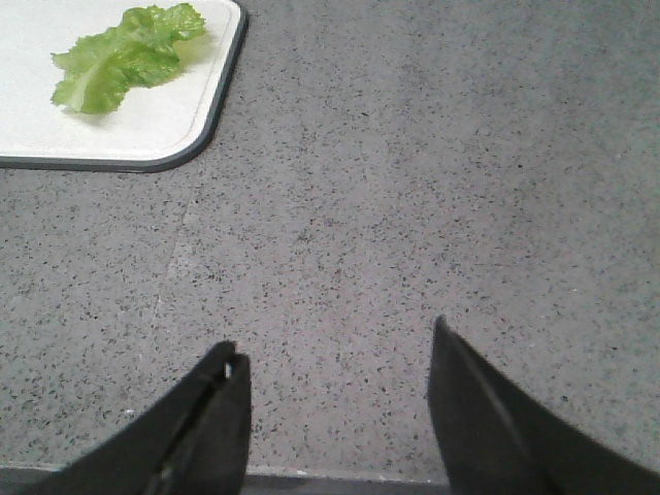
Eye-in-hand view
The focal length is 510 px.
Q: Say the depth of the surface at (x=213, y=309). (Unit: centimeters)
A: 30.4 cm
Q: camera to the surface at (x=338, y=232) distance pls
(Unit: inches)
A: 13.2 in
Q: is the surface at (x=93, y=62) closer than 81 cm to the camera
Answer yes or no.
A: yes
